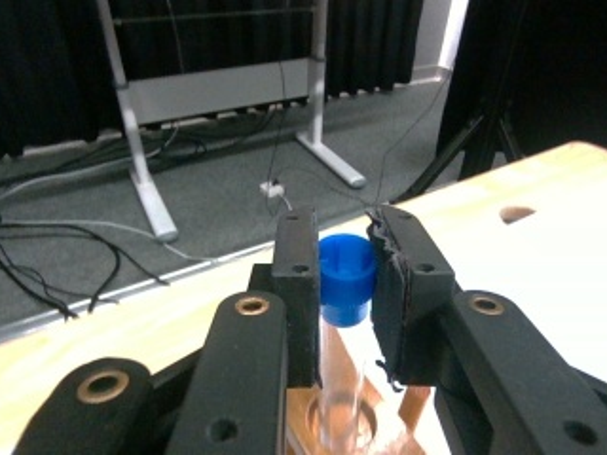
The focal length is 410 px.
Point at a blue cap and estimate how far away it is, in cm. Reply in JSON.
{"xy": [348, 264], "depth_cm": 9.2}
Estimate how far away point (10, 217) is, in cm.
143.0
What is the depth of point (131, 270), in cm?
123.0
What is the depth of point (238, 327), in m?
0.07
